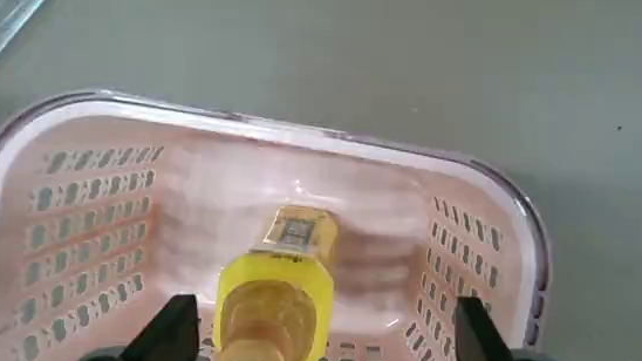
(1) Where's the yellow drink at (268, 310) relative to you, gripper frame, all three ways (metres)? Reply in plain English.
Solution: Roughly 0.032 m to the left, 0.027 m down and 0.050 m forward.
